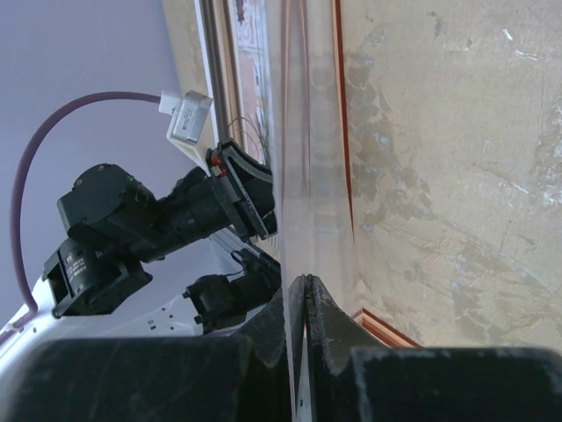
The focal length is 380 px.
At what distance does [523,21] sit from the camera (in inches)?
8.54

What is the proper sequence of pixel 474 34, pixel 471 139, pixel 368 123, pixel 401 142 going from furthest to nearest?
1. pixel 368 123
2. pixel 401 142
3. pixel 471 139
4. pixel 474 34

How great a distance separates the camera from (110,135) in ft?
2.528

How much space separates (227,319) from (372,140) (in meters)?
0.393

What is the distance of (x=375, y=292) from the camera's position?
43.0 cm

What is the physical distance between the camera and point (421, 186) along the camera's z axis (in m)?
0.324

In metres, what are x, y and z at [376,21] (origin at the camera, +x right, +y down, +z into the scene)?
(0.080, -0.157, 0.313)

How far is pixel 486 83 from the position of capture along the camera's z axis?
24.8 cm

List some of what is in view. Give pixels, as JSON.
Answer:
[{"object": "clear pane", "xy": [305, 177]}]

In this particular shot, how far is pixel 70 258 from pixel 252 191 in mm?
194

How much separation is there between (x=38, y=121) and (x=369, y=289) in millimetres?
648

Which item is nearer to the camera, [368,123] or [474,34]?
[474,34]

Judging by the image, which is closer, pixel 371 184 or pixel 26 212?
pixel 371 184

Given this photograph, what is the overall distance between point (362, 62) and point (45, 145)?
62.8 centimetres

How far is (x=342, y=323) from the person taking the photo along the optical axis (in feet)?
0.298

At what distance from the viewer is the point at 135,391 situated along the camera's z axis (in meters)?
0.031

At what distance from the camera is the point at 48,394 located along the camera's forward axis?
0.032m

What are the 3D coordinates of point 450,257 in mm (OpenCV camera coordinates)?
(147, 40, 320)
